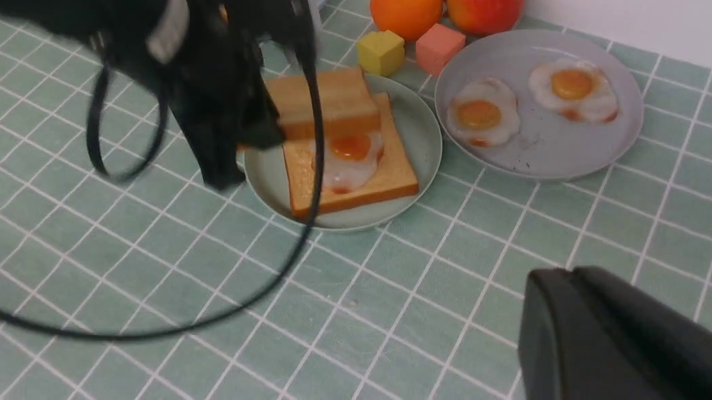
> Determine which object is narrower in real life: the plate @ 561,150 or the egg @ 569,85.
the egg
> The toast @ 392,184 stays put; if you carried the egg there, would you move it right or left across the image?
left
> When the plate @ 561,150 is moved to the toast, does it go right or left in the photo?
left
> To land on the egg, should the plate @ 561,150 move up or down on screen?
up
